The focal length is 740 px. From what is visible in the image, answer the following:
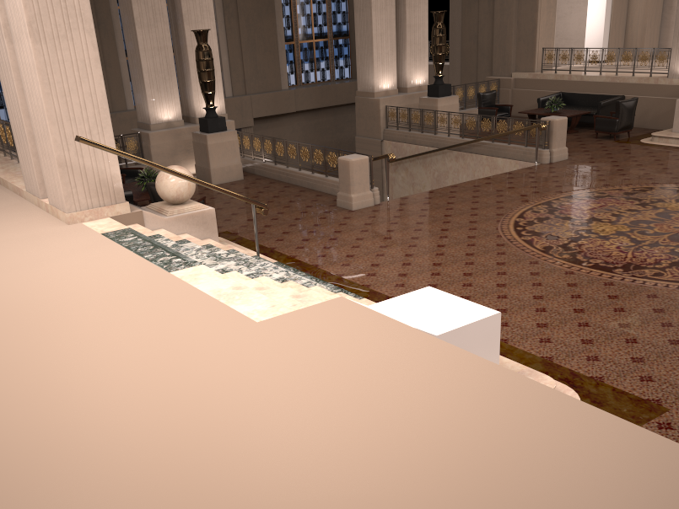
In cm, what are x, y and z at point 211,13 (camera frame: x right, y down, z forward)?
(-261, -484, 1587)

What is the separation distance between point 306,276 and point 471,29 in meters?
15.6

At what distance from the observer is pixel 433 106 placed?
18.0 meters

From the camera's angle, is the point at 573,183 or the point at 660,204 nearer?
the point at 660,204

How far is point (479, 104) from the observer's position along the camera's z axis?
64.1 ft

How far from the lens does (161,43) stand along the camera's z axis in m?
15.4

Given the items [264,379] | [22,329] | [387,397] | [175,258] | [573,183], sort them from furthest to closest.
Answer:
[573,183]
[175,258]
[22,329]
[264,379]
[387,397]

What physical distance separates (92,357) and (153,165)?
372 cm

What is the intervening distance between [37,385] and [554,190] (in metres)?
10.1

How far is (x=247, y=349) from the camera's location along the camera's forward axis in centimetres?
496

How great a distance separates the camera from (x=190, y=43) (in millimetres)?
15723

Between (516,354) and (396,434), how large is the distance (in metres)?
3.33

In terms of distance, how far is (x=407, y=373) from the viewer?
14.7 feet

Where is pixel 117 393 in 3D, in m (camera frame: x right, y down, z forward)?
(-1.35, 0.84, 4.43)

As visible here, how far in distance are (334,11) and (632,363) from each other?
21796 mm

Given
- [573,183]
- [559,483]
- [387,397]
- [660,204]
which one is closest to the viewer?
[559,483]

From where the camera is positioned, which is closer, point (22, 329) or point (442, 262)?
point (22, 329)

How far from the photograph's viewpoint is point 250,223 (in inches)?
468

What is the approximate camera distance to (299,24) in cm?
2552

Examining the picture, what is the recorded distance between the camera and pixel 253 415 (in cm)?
408

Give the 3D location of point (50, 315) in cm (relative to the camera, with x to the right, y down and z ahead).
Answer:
(-227, 48, 578)

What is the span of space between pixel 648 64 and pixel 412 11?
7907 mm

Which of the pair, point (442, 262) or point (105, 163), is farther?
point (442, 262)
